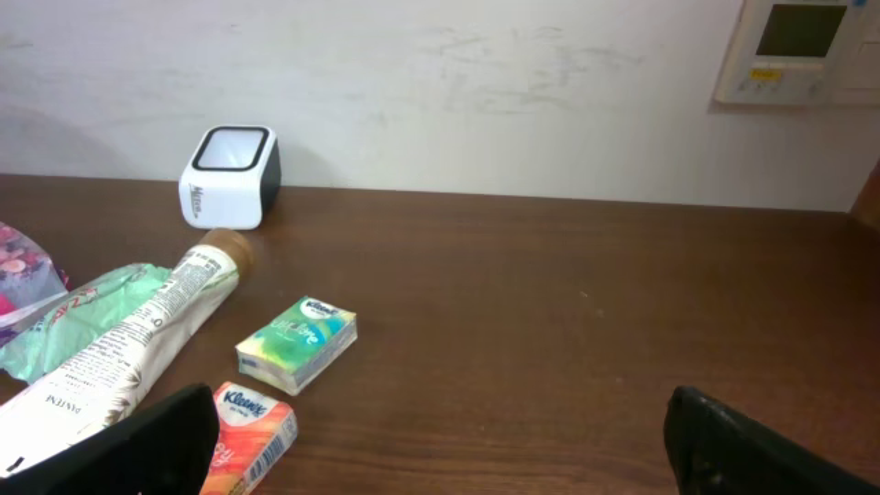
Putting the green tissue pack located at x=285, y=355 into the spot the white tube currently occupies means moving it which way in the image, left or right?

left

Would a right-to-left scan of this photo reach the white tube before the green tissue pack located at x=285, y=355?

no

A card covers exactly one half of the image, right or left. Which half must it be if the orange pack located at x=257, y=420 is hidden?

left

